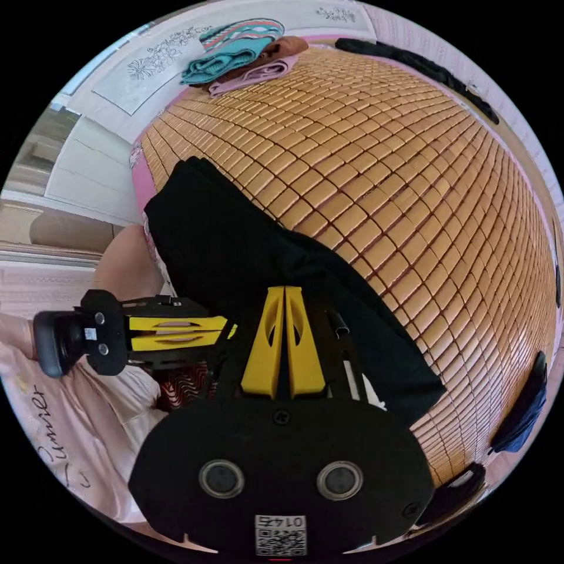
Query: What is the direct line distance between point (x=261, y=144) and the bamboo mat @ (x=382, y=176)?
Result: About 187 mm.
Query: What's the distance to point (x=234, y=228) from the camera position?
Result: About 195 mm.
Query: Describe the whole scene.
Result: A black and yellow gripper is over a dark garment on a surface covered in tan tiles. A second similar gripper is at the left beside a person in a pale top with writing on it. Folded cloths in teal, brown and pink are stacked at the far edge, and more dark items lie around the sides.
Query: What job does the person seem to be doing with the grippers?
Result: Probably folding clothes.
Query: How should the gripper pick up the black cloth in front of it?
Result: Pinch an edge gently and lift.
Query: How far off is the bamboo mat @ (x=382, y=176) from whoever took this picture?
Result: About 164 mm.
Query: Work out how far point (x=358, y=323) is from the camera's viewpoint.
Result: About 164 mm.
